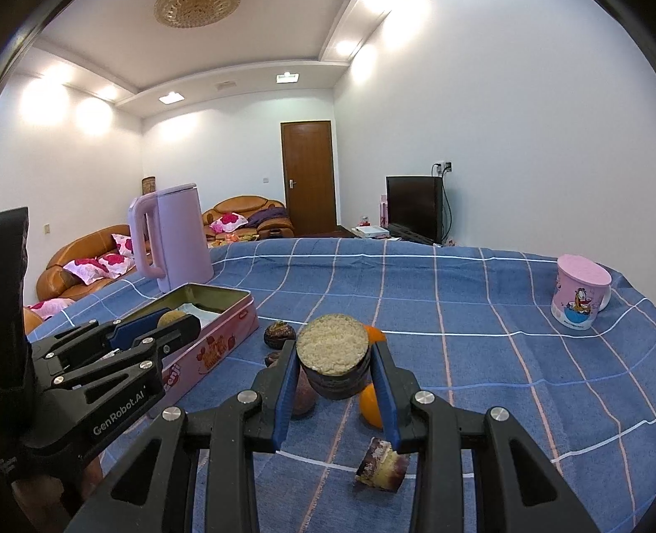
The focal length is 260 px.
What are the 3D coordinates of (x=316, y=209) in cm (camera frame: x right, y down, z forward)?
(-19.8, -101.5, 449.7)

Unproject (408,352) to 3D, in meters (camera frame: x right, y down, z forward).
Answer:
(0.088, 0.093, 0.258)

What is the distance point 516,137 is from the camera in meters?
0.895

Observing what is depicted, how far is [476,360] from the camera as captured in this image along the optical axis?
0.744ft

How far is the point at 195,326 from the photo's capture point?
6.11 inches

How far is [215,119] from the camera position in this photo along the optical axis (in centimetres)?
364.9

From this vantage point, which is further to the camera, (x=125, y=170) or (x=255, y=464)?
(x=125, y=170)

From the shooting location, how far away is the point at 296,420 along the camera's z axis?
18.4cm

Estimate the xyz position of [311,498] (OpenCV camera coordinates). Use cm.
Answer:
(-1.2, 14.8, 11.4)

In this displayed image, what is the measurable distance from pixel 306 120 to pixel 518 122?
388.6 centimetres

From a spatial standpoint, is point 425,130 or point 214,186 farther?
point 214,186

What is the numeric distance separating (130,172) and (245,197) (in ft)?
7.154

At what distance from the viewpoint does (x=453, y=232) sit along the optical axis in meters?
1.591

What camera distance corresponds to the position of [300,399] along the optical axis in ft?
0.577

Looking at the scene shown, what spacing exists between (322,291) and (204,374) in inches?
9.36

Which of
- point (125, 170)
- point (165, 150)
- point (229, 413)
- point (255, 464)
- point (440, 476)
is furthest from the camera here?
point (165, 150)

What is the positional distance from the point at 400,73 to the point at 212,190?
344.0 centimetres

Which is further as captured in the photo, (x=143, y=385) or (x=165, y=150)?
(x=165, y=150)

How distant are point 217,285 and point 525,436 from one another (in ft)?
1.738

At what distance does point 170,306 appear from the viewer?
13.67 inches

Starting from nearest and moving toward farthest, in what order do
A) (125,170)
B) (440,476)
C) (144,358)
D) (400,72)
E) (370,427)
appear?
1. (440,476)
2. (144,358)
3. (370,427)
4. (400,72)
5. (125,170)

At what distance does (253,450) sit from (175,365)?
0.193 m

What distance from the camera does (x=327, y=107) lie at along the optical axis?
13.133ft
